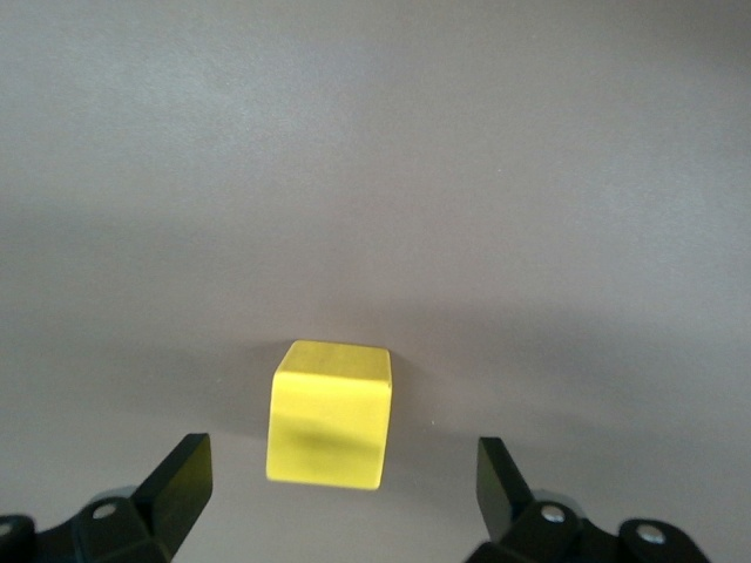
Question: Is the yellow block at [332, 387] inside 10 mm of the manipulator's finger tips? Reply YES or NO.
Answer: NO

